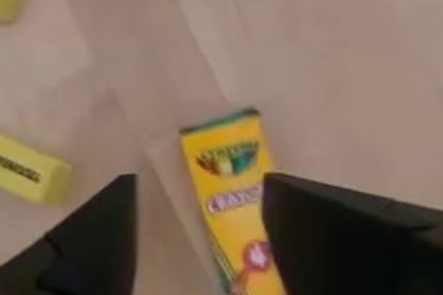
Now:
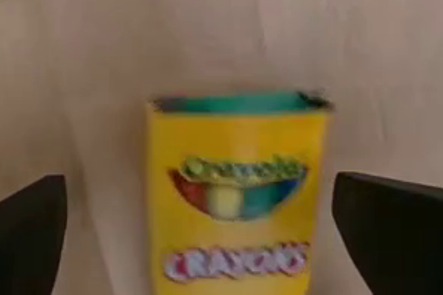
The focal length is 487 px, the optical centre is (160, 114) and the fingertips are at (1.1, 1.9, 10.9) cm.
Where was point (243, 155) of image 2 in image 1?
[227, 143]
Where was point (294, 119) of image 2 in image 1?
[245, 122]
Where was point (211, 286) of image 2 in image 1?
[232, 213]
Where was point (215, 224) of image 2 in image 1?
[224, 180]
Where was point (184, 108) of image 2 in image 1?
[195, 129]
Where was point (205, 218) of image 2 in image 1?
[218, 178]
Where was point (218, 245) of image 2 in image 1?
[230, 190]
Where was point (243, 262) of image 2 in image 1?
[244, 197]
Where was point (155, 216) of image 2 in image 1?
[196, 182]
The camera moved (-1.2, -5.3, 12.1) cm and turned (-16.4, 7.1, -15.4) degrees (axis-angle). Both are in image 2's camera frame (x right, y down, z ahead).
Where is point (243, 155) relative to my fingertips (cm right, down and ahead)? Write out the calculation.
In image 1: (227, 143)
Lens distortion: small
Without the rotation = (227, 143) rotated by (16.4, -7.1, 15.4) degrees = (176, 13)
Shift in y = 13 − 155 = -142 px
Pixels from centre = 13 − 114 = -101 px
Depth = (focal length × move down − pixels from centre × move ahead) ÷ shift = (487 × (-5.3) − (-101) × 12.1) ÷ (-142) = (-2581.1 − (-1222.1)) ÷ (-142) = -1359 ÷ (-142) = 9.6 cm
Right of the camera = (x − centre x) × depth ÷ focal length = (243 − 160) × 9.6 ÷ 487 = 1.6 cm
Down from the camera = (y − centre y) × depth ÷ focal length = (155 − 114) × 9.6 ÷ 487 = 0.8 cm
Offset = (right, down, depth) − fingertips = (1.6, 0.8, 9.6) − (1.1, 1.9, 10.9) = (0.5, -1.1, -1.3) cm
Between the fingers? maybe
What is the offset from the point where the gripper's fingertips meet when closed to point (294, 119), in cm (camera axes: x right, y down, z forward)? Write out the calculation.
In image 1: (245, 122)
Lens distortion: small
Without the rotation = (245, 122) rotated by (16.4, -7.1, 15.4) degrees = (200, -3)
Shift in y = -3 − 119 = -122 px
Pixels from centre = -3 − 114 = -117 px
Depth = (focal length × move down − pixels from centre × move ahead) ÷ shift = (487 × (-5.3) − (-117) × 12.1) ÷ (-122) = (-2581.1 − (-1415.7)) ÷ (-122) = -1165.4 ÷ (-122) = 9.6 cm
Right of the camera = (x − centre x) × depth ÷ focal length = (294 − 160) × 9.6 ÷ 487 = 2.6 cm
Down from the camera = (y − centre y) × depth ÷ focal length = (119 − 114) × 9.6 ÷ 487 = 0.1 cm
Offset = (right, down, depth) − fingertips = (2.6, 0.1, 9.6) − (1.1, 1.9, 10.9) = (1.5, -1.8, -1.3) cm
Between the fingers? no
